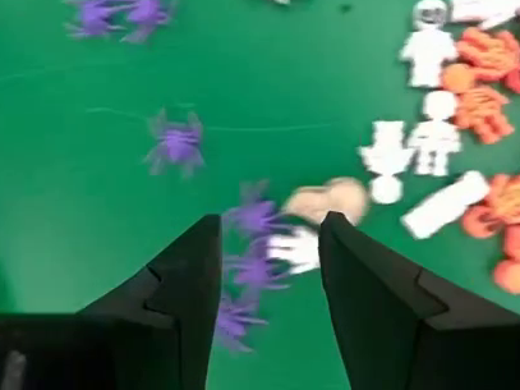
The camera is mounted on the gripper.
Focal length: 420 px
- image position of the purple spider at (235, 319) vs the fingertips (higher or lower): lower
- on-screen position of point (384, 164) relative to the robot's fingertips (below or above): above
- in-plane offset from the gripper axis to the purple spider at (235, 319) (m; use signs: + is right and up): -0.008, -0.084
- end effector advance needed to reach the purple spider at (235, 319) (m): 0.063
